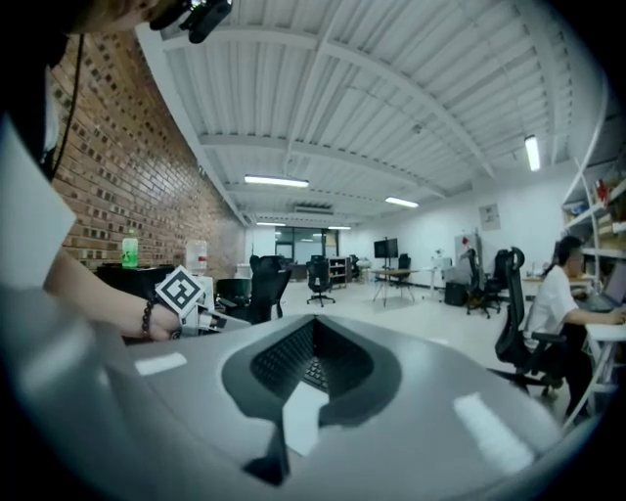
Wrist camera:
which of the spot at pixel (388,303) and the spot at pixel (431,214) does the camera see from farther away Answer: The spot at pixel (431,214)
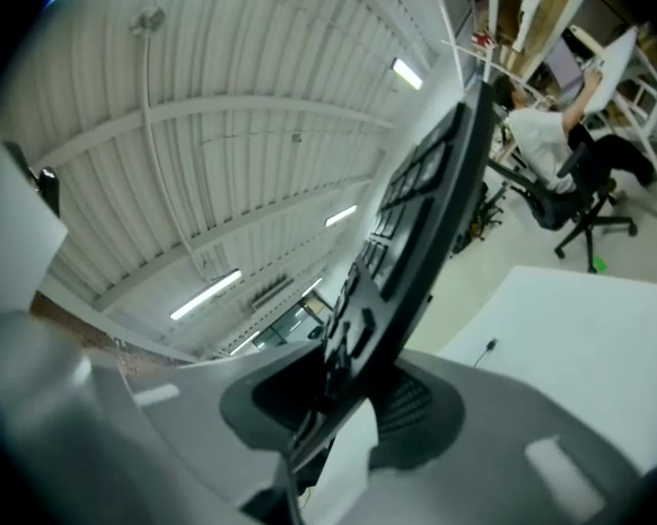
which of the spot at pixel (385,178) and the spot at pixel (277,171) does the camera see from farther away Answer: The spot at pixel (385,178)
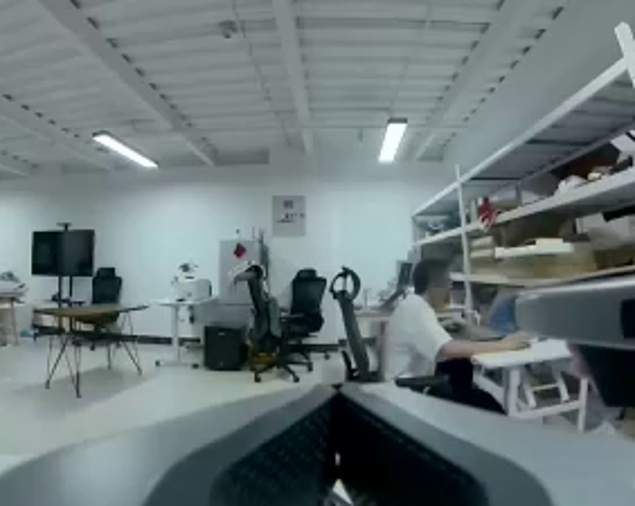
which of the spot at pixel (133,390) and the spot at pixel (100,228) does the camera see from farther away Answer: The spot at pixel (100,228)
